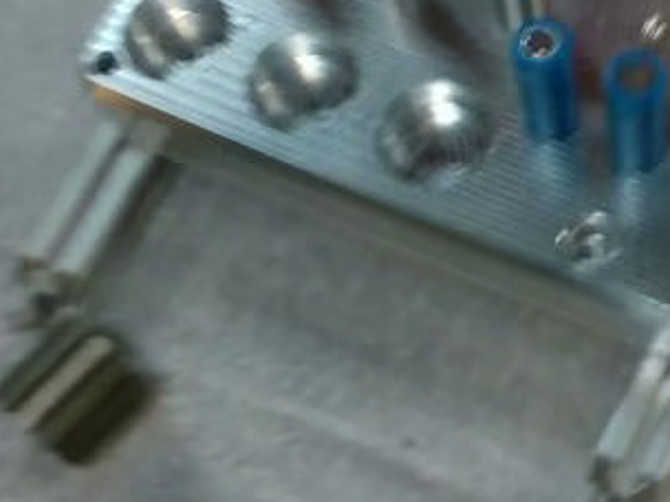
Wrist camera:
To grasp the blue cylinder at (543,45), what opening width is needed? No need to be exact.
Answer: 17 millimeters
